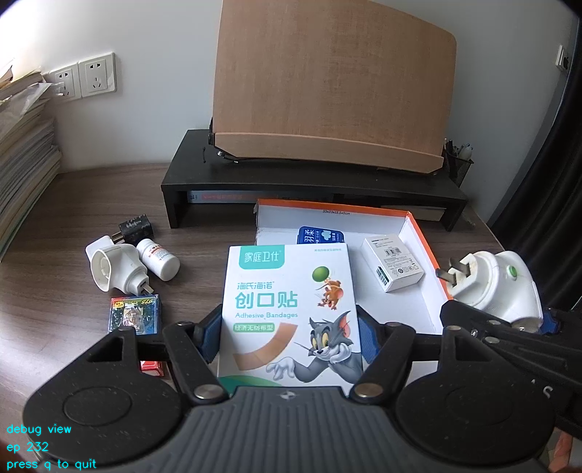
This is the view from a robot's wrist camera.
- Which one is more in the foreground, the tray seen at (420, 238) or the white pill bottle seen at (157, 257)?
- The white pill bottle.
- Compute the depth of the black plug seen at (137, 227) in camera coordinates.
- About 13.0 inches.
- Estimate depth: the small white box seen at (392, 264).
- About 12.9 inches.
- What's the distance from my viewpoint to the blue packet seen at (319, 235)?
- About 13.3 inches.
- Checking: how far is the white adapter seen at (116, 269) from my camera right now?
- About 9.9 inches.
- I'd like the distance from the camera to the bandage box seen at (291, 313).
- About 5.0 inches.
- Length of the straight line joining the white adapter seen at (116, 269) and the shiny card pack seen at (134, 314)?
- About 2.1 inches.
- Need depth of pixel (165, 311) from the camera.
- About 10.8 inches.
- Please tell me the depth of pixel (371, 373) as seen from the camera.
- About 2.7 inches.
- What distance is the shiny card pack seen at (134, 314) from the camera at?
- About 9.7 inches.
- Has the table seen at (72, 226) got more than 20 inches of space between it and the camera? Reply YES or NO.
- NO.
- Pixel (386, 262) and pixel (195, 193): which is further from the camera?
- Pixel (195, 193).
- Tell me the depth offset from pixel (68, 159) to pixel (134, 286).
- About -7.1 inches.
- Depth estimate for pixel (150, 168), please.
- About 18.7 inches.
